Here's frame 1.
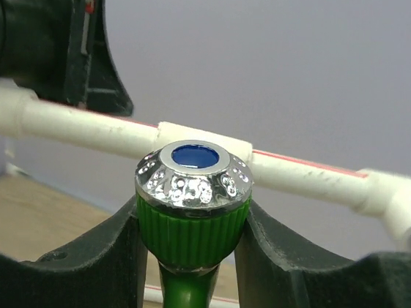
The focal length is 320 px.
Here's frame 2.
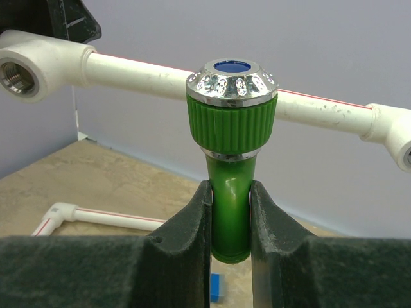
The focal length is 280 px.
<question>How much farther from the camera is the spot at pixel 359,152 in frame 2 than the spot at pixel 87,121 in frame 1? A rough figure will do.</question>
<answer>14 inches</answer>
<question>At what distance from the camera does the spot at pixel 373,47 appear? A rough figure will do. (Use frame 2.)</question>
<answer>~18 inches</answer>
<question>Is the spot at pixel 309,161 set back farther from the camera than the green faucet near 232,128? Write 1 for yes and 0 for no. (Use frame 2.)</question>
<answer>1</answer>
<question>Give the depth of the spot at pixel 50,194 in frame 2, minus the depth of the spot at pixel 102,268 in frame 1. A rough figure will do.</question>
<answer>23 inches</answer>
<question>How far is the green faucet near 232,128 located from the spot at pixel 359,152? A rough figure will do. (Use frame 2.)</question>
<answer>~22 inches</answer>
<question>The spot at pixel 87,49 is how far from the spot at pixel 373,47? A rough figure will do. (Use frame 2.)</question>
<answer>~18 inches</answer>
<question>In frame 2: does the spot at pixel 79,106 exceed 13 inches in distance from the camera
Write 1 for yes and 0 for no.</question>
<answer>1</answer>
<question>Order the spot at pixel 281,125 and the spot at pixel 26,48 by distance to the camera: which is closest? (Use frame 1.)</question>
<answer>the spot at pixel 26,48</answer>
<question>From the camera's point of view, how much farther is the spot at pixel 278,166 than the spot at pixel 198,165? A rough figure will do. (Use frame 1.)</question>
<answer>~4 inches</answer>
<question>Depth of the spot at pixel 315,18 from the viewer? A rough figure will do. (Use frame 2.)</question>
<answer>~19 inches</answer>
